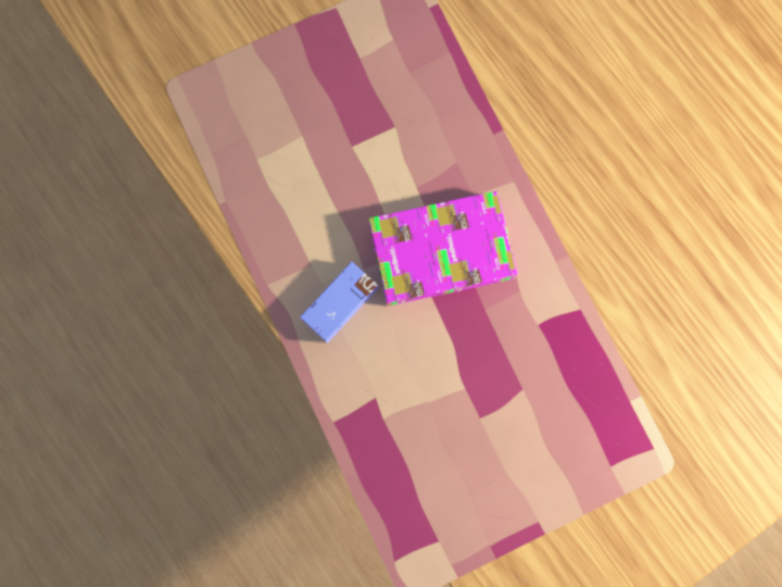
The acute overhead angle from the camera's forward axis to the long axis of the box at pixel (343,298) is 42 degrees.
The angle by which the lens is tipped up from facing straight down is 8 degrees.
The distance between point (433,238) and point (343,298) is 9.7 cm.
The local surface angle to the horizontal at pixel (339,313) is 1 degree.
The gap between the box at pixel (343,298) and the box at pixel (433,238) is 0.5 cm.
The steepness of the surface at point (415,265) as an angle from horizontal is 0 degrees.
